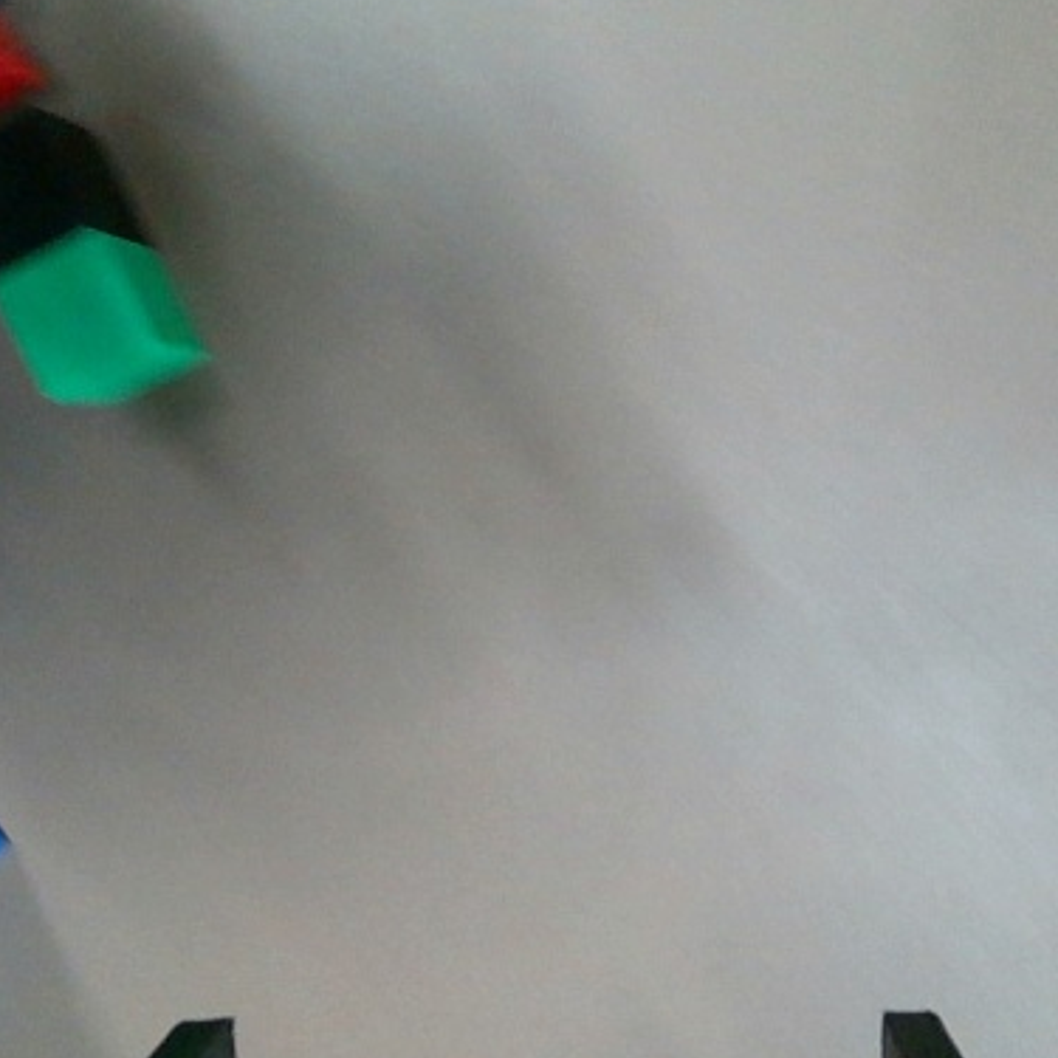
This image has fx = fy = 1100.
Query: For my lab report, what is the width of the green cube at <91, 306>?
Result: Around 4.5 centimeters, I'd say.
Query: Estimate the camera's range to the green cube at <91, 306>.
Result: The green cube at <91, 306> sits about 27.5 centimeters away.
